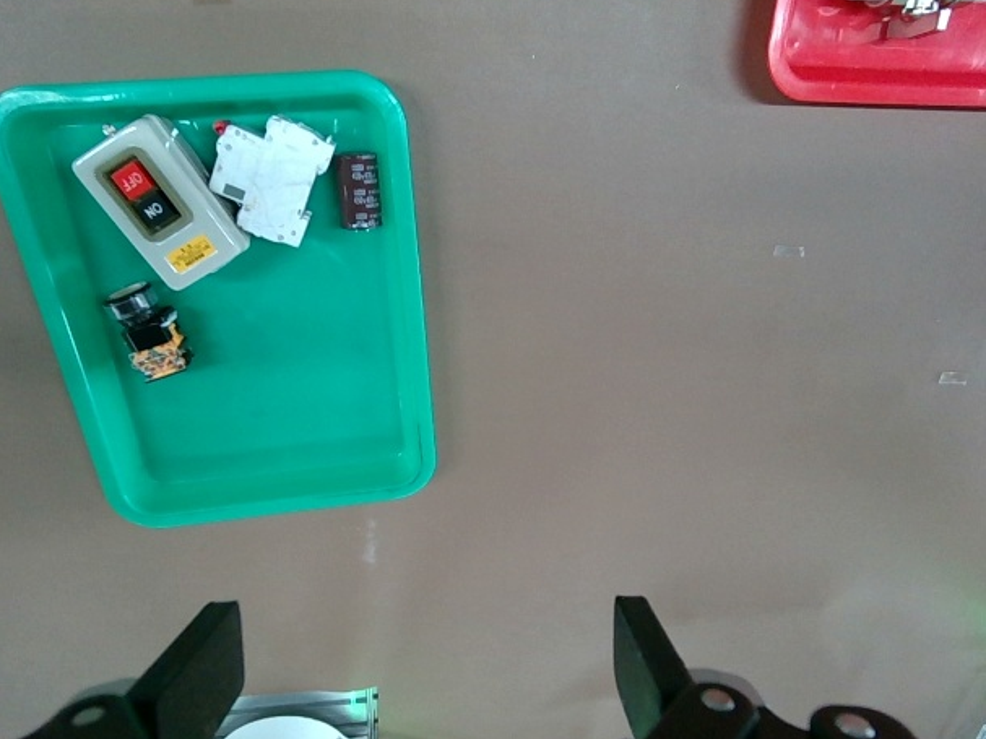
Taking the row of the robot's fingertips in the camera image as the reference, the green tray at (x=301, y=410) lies above it.
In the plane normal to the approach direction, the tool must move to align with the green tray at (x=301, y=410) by 13.1 centimeters left and 0.0 centimeters up.
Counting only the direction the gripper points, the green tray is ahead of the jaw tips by 35.6 centimeters.
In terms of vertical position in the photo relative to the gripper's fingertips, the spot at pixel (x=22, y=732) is further down.
